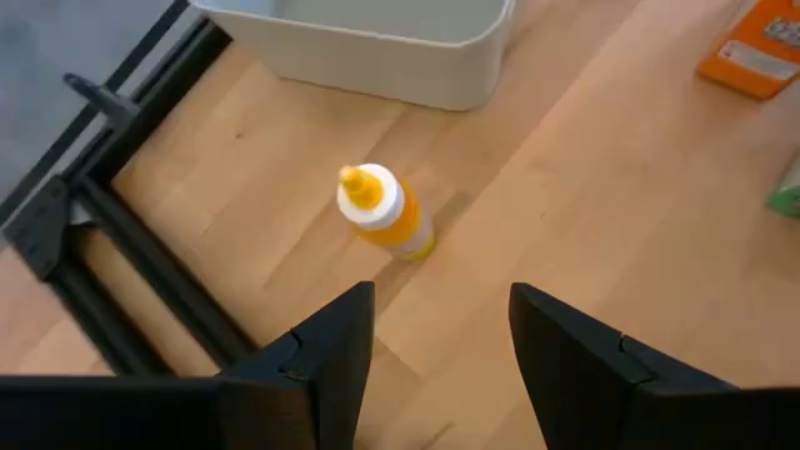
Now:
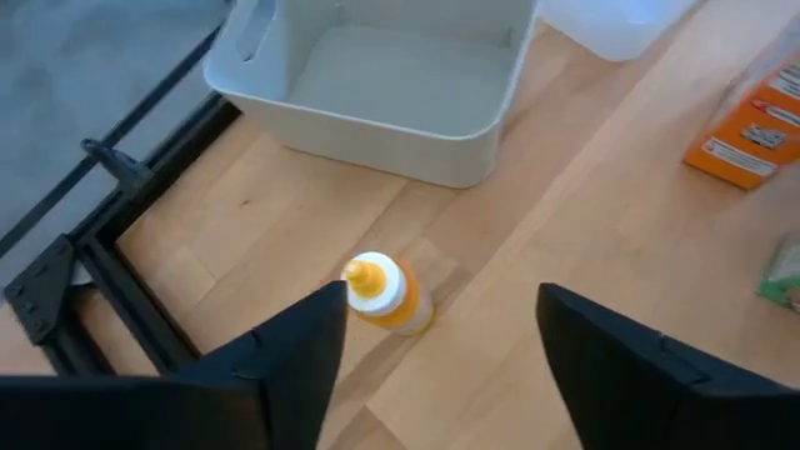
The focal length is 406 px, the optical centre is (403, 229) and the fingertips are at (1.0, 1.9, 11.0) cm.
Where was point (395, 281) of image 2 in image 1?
[392, 193]
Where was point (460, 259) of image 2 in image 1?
[460, 183]
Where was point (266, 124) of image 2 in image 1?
[256, 49]
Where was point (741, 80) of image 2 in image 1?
out of view
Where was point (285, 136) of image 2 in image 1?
[277, 63]
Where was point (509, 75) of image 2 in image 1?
out of view
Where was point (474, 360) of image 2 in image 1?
[476, 284]
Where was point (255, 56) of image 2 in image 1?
out of view
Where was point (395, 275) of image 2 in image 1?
[393, 187]
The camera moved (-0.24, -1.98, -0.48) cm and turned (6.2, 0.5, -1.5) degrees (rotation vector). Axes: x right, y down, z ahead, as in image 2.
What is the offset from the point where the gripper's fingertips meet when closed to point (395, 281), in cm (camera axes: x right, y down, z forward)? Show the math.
Match in image 1: (392, 193)
Lens distortion: small
With the camera's turn undone = (392, 193) rotated by (-6.2, -0.5, 1.5) degrees = (389, 237)
Shift in y = 237 − 281 = -44 px
Pixels from centre = 237 − 229 = 8 px
Depth = (focal length × move down − pixels from centre × move ahead) / shift = (406 × (-1.98) − 8 × (-0.48)) / (-44) = (-803.88 − (-3.84)) / (-44) = -800.04 / (-44) = 18.2 cm
Right of the camera = (x − centre x) × depth / focal length = (395 − 403) × 18.2 / 406 = -0.4 cm
Down from the camera = (y − centre y) × depth / focal length = (281 − 229) × 18.2 / 406 = 2.3 cm
From the fingertips = (right, down, depth) − fingertips = (-0.4, 2.3, 18.2) − (1.0, 1.9, 11.0) = (-1.4, 0.4, 7.2) cm
Between the fingers? no
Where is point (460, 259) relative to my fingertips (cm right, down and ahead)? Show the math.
Match in image 1: (460, 183)
Lens distortion: small
With the camera's turn undone = (460, 183) rotated by (-6.2, -0.5, 1.5) degrees = (457, 229)
Shift in y = 229 − 259 = -30 px
Pixels from centre = 229 − 229 = 0 px
Depth = (focal length × move down − pixels from centre × move ahead) / shift = (406 × (-1.98) − 0 × (-0.48)) / (-30) = (-803.88 − 0) / (-30) = -803.88 / (-30) = 26.8 cm
Right of the camera = (x − centre x) × depth / focal length = (460 − 403) × 26.8 / 406 = 3.8 cm
Down from the camera = (y − centre y) × depth / focal length = (259 − 229) × 26.8 / 406 = 2.0 cm
From the fingertips = (right, down, depth) − fingertips = (3.8, 2.0, 26.8) − (1.0, 1.9, 11.0) = (2.8, 0.1, 15.8) cm
Between the fingers? no
